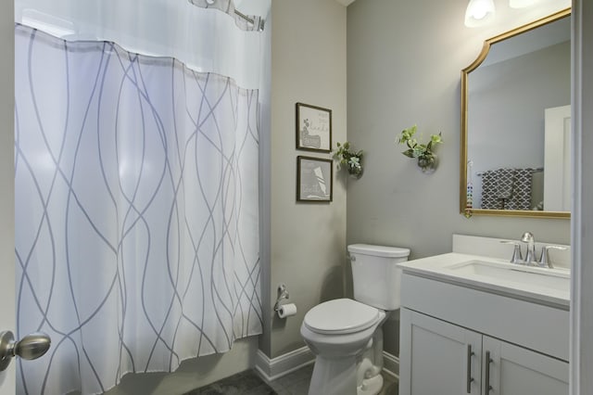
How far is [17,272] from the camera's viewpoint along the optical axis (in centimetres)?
111

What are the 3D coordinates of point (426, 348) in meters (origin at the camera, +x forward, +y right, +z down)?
(1.22, 0.55, 0.64)

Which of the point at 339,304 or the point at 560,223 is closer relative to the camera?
the point at 560,223

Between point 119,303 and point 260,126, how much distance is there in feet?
4.14

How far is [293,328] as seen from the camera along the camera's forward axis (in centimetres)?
195

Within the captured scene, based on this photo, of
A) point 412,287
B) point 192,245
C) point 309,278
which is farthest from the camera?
point 309,278

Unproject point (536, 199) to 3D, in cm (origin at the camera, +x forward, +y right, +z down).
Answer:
(134, 112, 1)

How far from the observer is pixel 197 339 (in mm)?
1572

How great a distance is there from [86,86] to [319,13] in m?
1.63

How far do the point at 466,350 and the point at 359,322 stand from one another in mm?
517

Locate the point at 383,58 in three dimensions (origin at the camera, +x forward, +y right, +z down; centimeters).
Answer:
(200, 60, -96)

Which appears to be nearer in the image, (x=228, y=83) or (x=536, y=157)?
(x=536, y=157)

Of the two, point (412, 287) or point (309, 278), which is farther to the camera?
point (309, 278)

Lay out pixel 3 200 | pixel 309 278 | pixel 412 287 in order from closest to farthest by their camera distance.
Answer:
1. pixel 3 200
2. pixel 412 287
3. pixel 309 278

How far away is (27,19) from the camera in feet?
3.90

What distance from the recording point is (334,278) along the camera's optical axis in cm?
219

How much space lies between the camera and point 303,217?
6.57ft

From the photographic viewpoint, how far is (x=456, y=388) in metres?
1.12

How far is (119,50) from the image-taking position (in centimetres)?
133

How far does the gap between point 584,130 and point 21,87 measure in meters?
1.69

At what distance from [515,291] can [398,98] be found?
135cm

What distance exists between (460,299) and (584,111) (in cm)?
88

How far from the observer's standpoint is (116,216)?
1298 millimetres
